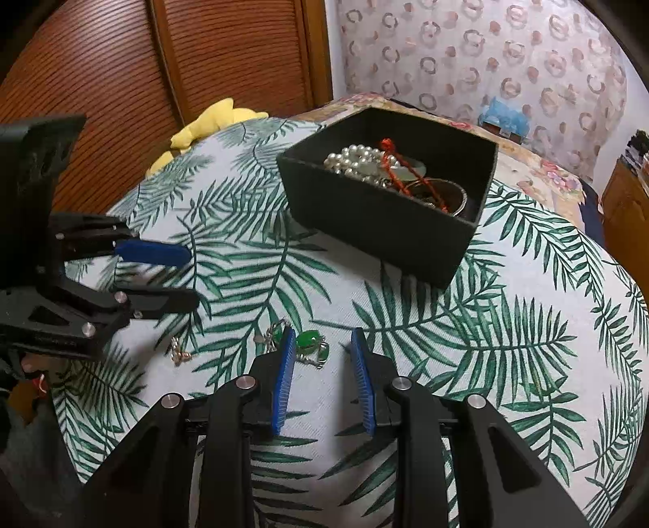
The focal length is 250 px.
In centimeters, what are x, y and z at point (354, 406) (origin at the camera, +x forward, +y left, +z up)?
(11.2, -1.6, -6.6)

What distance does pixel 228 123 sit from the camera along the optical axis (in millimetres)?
553

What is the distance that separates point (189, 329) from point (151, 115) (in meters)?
0.915

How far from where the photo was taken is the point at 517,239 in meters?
0.159

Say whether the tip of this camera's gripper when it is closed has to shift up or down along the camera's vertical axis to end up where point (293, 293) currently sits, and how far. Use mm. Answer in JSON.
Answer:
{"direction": "up", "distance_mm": 25}

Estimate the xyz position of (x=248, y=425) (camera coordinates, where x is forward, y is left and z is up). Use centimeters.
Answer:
(6.1, 2.2, -4.4)

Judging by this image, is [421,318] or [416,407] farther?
[421,318]

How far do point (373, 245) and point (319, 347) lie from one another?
0.071m

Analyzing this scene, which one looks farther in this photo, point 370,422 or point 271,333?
point 271,333

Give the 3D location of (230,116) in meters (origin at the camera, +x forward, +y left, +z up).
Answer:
(0.554, 0.255, 0.433)

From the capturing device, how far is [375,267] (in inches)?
6.28

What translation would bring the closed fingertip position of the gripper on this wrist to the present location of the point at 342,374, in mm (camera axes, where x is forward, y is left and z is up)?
(-6, -9, -15)

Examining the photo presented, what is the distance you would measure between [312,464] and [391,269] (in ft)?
0.405

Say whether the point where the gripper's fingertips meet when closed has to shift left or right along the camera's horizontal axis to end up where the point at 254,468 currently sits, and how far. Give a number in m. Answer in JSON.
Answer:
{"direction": "left", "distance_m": 0.036}

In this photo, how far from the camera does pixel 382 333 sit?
0.438 feet

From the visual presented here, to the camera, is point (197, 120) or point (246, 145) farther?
point (197, 120)

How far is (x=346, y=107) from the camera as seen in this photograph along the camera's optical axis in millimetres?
1060

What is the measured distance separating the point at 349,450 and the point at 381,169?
7.13 inches

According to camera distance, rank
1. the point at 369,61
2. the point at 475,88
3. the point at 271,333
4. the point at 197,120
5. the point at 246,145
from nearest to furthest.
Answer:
1. the point at 271,333
2. the point at 246,145
3. the point at 197,120
4. the point at 475,88
5. the point at 369,61

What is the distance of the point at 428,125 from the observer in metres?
0.177

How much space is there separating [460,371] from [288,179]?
0.158 m

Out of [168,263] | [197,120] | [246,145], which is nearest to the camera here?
[168,263]

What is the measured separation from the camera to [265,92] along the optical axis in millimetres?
900

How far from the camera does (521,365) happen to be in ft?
0.348

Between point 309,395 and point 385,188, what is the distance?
11.1cm

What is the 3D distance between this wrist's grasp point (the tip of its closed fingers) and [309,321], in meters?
0.019

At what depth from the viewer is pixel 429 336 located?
0.128 m
